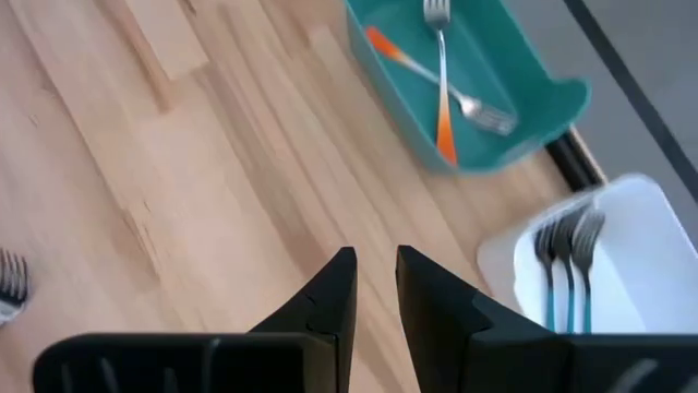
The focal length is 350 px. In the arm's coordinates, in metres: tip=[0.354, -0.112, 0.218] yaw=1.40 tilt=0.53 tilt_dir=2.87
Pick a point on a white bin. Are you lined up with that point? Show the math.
White bin: at (644, 234)
Going straight down, the gripper lands at: (343, 257)
Error right in the picture ≈ 0.256 m
Error up in the picture ≈ 0.021 m
Picture right, in the arm's axes = (cos(yaw), sin(yaw)) = (cos(1.40), sin(1.40)) = (0.170, 0.985)
Picture up, in the arm's axes = (-sin(yaw), cos(yaw)) = (-0.985, 0.170)
Move = error right * picture right + error up * picture up = 0.256 * (0.170, 0.985) + 0.021 * (-0.985, 0.170) = (0.023, 0.256) m
New position = tip + move = (0.354, -0.112) + (0.023, 0.256) = (0.377, 0.144) m
Length of the move = sqrt(0.023^2 + 0.256^2) = 0.257 m
Lined up (within 0.02 m)? 0.257 >= 0.02, so no
